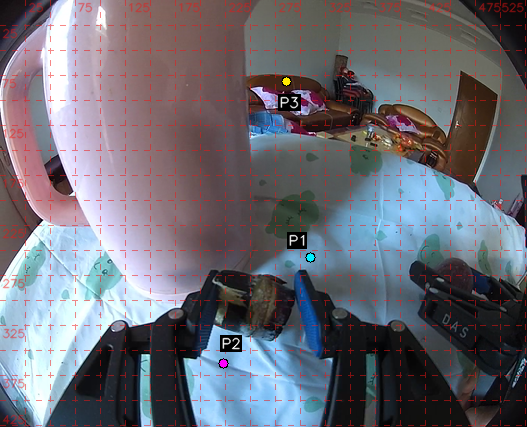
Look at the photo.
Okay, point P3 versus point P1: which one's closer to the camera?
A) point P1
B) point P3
A) point P1
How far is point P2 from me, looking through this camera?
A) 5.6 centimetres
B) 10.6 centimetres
B) 10.6 centimetres
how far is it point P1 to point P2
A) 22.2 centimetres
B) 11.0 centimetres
B) 11.0 centimetres
